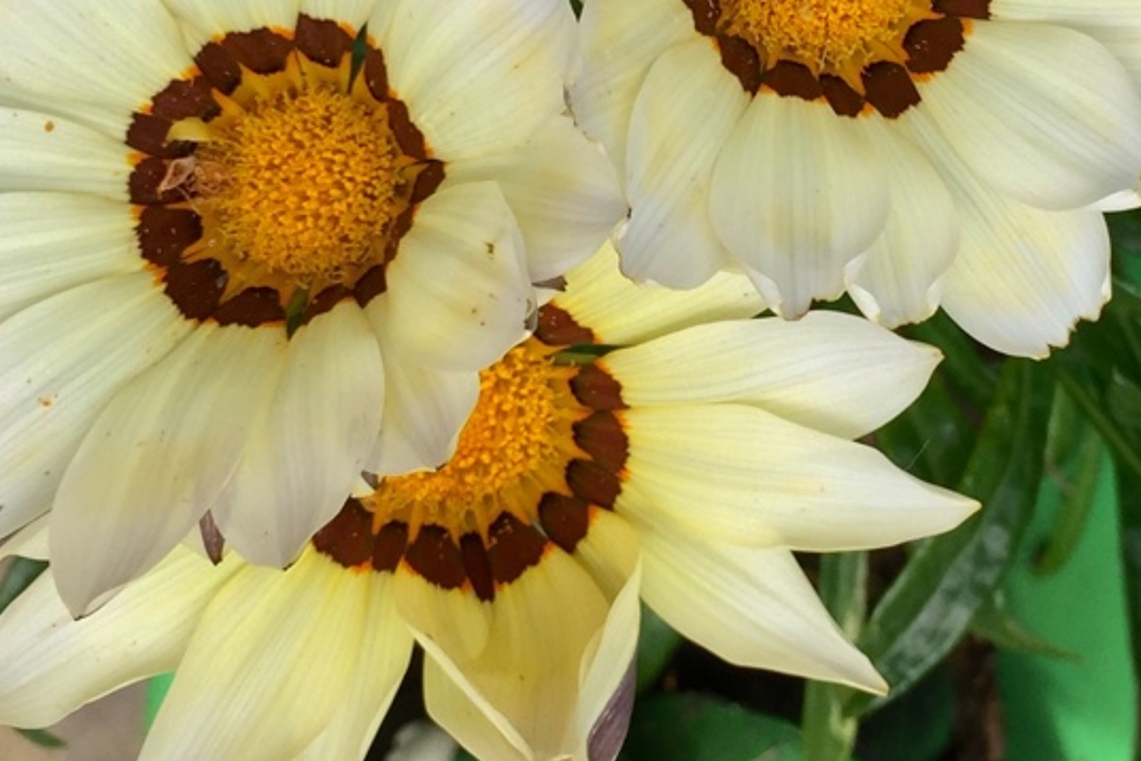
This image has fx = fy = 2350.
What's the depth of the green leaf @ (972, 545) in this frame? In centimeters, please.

24.5 centimetres

